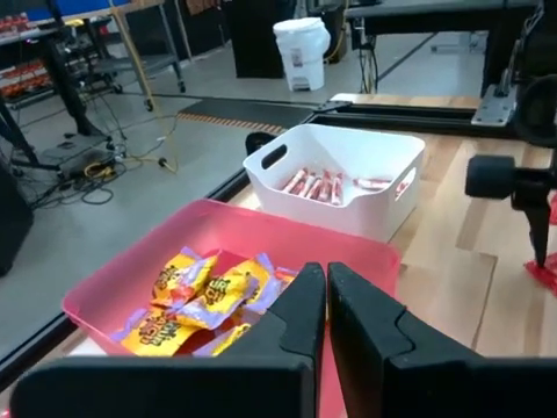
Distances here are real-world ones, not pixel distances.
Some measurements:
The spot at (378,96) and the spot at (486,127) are 0.277m apart.
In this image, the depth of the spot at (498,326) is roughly 0.310m.
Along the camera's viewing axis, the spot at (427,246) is 0.406m out.
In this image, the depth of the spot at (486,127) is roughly 0.576m.
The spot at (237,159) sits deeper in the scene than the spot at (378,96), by 1.977m.
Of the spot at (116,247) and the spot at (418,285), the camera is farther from the spot at (116,247).
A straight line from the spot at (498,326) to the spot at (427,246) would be 0.115m long.
